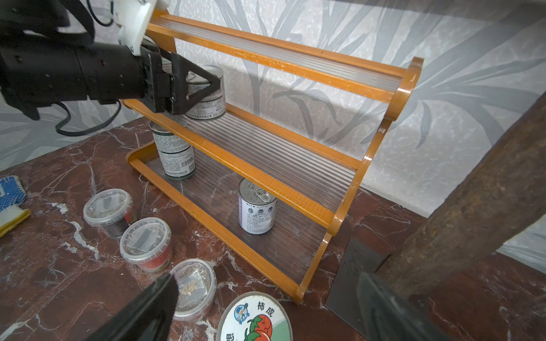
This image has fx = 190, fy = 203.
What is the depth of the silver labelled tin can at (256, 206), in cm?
34.8
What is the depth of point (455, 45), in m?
0.33
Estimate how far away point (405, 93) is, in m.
0.17
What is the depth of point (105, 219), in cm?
31.7
